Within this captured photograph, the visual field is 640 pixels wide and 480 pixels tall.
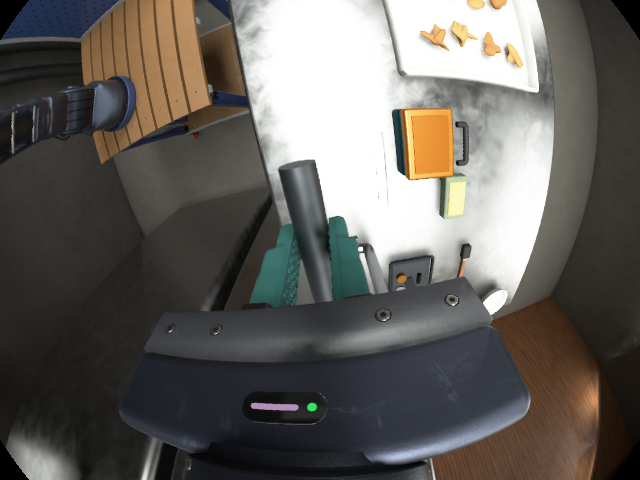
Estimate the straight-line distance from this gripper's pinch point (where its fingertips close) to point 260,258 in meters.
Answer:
0.523

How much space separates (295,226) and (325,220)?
0.018m

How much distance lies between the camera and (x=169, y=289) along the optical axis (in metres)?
0.632

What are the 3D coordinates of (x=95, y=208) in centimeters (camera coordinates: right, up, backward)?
(-173.5, 24.4, -113.2)

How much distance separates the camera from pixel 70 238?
883mm

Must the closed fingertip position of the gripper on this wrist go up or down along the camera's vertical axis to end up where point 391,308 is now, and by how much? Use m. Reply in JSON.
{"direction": "down", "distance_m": 0.024}

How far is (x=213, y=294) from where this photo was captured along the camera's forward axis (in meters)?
0.599

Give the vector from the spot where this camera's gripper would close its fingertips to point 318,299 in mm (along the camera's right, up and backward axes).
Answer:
(2, -47, -5)

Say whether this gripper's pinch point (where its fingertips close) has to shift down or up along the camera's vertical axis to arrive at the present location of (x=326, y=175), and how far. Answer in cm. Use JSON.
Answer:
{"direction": "up", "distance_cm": 17.5}

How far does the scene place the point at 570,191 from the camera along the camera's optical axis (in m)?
1.380

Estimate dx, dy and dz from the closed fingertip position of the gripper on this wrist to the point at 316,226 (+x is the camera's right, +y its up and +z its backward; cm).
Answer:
(0.2, 0.3, 2.5)

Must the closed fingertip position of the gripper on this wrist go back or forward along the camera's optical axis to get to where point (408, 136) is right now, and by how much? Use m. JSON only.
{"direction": "forward", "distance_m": 0.310}

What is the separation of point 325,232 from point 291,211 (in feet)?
0.077

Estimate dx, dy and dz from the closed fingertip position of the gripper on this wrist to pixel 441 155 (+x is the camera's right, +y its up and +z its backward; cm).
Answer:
(30.2, 20.3, -32.5)

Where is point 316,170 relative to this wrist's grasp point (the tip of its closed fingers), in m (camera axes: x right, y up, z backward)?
(0.002, 0.032, 0.036)

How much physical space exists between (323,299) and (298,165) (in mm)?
92

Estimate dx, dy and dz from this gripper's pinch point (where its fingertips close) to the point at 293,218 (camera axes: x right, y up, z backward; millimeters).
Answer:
(-12, 7, 24)

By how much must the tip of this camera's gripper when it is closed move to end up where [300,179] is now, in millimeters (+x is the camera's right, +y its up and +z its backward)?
(-6, 26, 40)

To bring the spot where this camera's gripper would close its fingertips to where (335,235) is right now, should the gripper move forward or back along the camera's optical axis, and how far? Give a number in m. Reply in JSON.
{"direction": "back", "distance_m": 0.028}

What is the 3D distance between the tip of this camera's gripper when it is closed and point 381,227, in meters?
0.584
